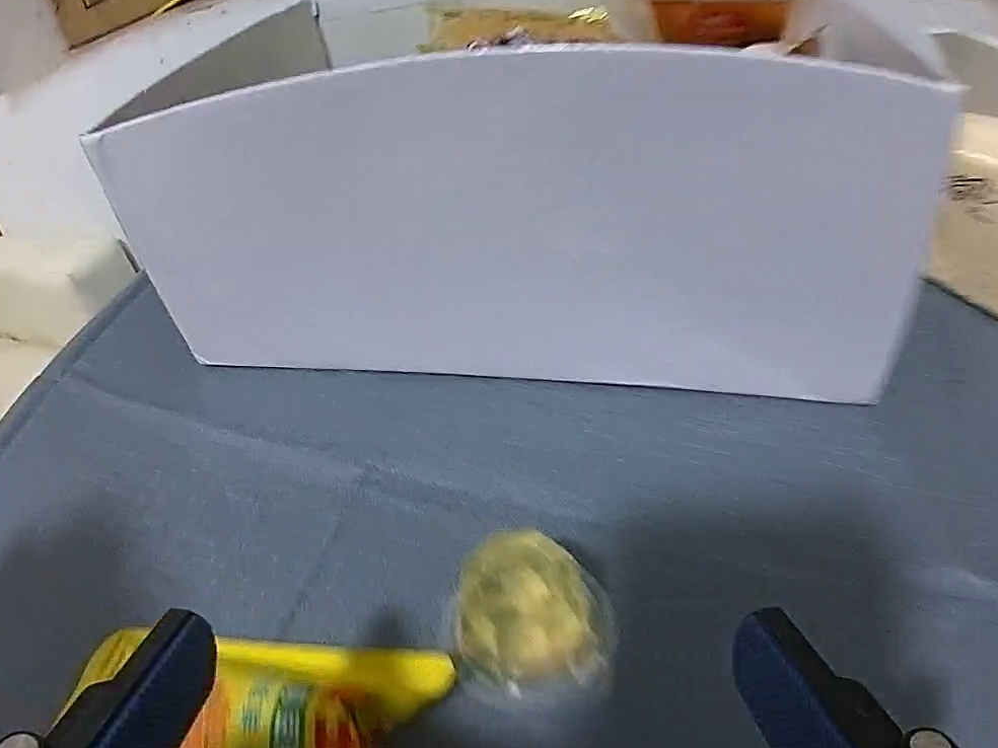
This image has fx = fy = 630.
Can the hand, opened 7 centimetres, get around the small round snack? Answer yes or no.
Yes

